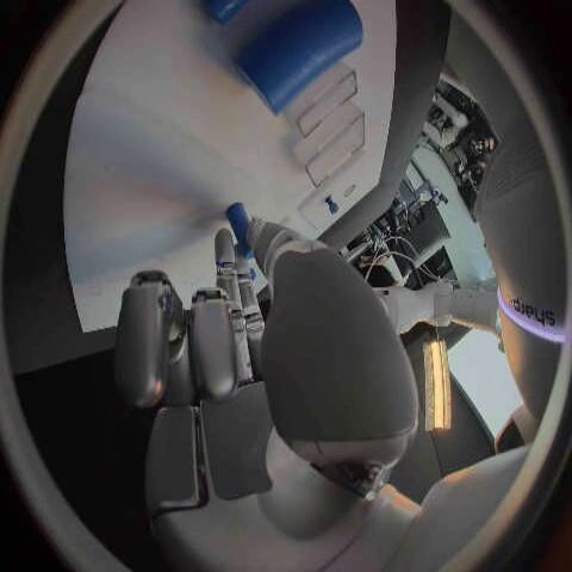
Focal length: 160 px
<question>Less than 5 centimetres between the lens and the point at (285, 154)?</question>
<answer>No.</answer>
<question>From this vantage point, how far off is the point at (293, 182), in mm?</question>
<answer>160</answer>
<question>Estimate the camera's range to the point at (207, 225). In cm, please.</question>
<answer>13.8</answer>
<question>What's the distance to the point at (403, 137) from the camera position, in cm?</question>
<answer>18.1</answer>
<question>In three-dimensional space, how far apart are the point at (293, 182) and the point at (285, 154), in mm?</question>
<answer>39</answer>
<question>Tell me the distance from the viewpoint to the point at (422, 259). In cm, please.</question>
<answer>115.2</answer>
